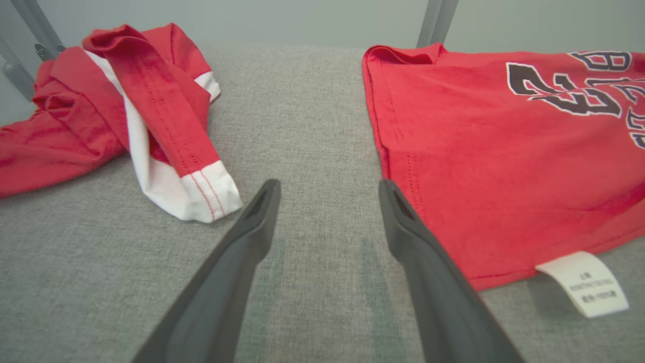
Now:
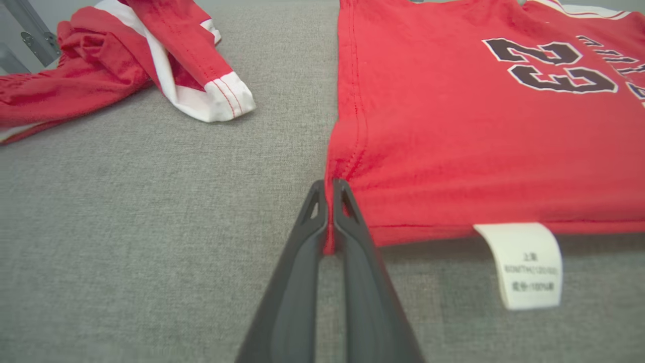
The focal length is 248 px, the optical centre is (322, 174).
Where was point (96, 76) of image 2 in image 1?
[64, 141]
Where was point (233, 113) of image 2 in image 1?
[212, 216]
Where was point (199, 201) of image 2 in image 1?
hidden
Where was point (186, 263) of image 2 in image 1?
out of view
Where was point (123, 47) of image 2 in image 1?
[96, 112]
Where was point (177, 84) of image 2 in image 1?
[154, 162]
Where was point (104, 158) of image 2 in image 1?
[50, 258]
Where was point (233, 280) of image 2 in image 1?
out of view
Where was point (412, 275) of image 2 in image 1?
out of view
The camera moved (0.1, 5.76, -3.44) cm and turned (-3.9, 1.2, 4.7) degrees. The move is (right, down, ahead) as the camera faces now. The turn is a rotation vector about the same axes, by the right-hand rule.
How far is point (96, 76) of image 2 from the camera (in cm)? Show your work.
Same point in image 1: (64, 141)
Lens distortion: too large to triangulate
Depth ≈ 18.3 cm
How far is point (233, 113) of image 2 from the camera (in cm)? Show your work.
Same point in image 1: (212, 216)
Lens distortion: small
Corrected for the turn = (212, 216) rotated by (3.9, -1.2, -4.7) degrees = (210, 208)
Shift in y = 208 - 113 = 95 px
Pixels from centre = 208 - 174 = 34 px
Depth = (focal length * move down - pixels from centre * move ahead) / shift = (248 * 5.76 - 34 * (-3.44)) / 95 = (1428.48 - (-116.96)) / 95 = 1545.44 / 95 = 16.3 cm
